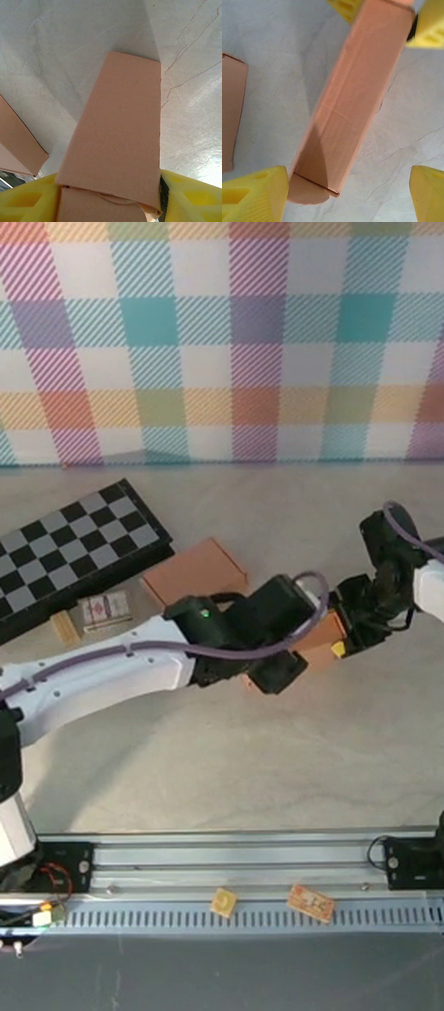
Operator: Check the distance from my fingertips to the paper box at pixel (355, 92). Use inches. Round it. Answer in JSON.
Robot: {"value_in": 3}
